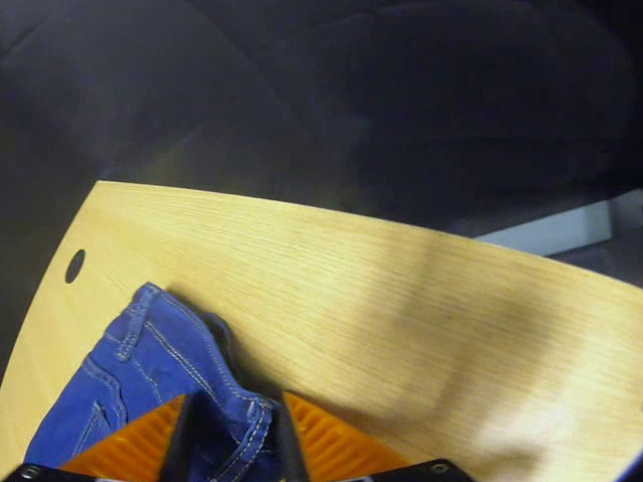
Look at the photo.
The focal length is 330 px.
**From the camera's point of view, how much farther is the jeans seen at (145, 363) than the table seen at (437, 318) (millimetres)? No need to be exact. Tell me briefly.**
Around 21 millimetres, I think.

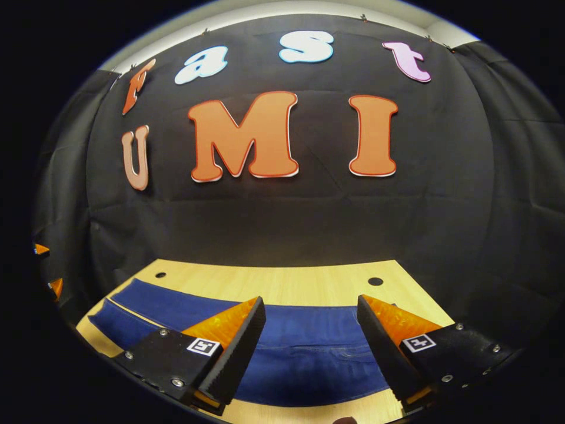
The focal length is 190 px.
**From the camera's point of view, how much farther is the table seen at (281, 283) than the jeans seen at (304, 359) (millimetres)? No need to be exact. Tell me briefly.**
Around 303 millimetres, I think.

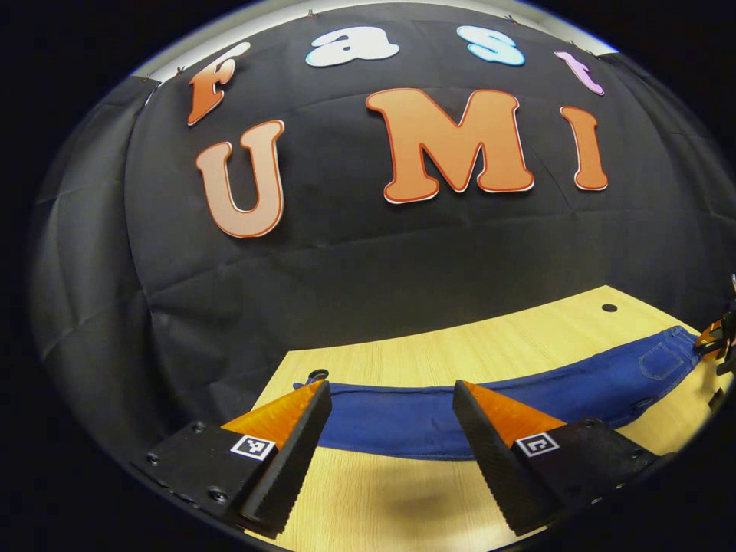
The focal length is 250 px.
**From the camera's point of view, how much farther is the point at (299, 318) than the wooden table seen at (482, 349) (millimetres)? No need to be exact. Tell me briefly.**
Around 165 millimetres, I think.

